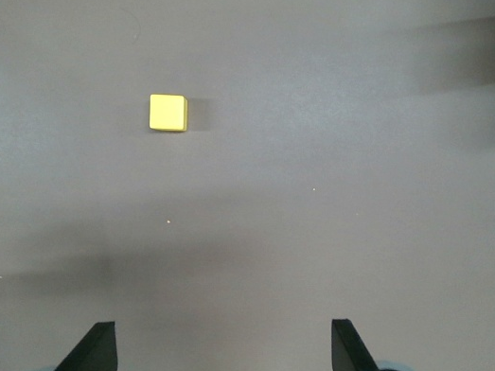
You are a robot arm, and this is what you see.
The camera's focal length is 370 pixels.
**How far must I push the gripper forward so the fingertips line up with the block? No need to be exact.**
approximately 0.40 metres

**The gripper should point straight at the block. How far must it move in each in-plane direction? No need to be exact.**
left by 0.10 metres and up by 0.13 metres

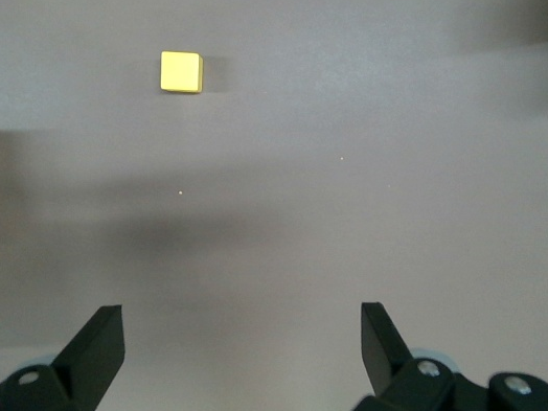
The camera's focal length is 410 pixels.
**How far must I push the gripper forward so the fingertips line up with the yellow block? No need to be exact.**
approximately 0.40 metres

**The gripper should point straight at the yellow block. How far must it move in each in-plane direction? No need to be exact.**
left by 0.10 metres and up by 0.14 metres

